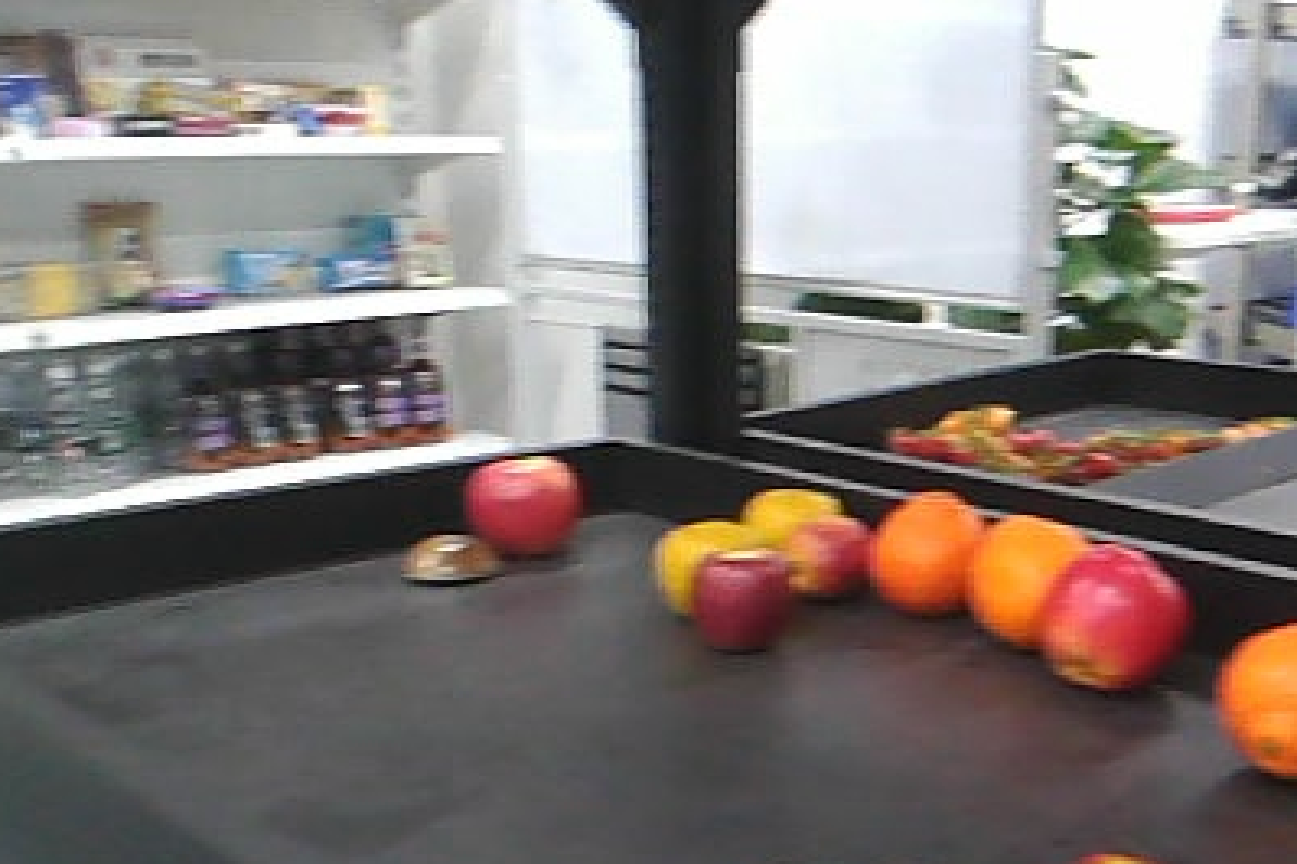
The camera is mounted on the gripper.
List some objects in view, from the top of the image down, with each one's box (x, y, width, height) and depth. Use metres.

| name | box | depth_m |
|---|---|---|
| red apple | [463, 456, 120, 102] | 1.376 |
| yellow fruit | [740, 486, 104, 62] | 1.322 |
| orange fruit | [870, 489, 117, 127] | 1.210 |
| orange fruit | [968, 515, 120, 134] | 1.132 |
| red apple | [782, 515, 91, 85] | 1.256 |
| yellow fruit | [652, 518, 107, 98] | 1.216 |
| red apple | [1040, 544, 153, 147] | 1.036 |
| red apple | [691, 548, 101, 104] | 1.131 |

